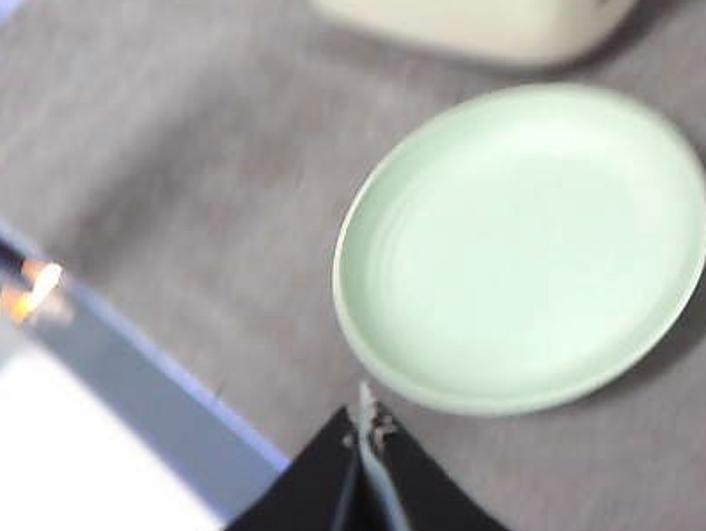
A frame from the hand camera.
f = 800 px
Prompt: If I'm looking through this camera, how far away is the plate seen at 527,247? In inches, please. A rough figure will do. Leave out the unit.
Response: 17

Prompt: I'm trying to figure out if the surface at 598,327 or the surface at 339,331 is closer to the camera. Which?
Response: surface at 598,327

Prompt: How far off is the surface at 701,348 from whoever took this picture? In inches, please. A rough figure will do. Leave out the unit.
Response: 15

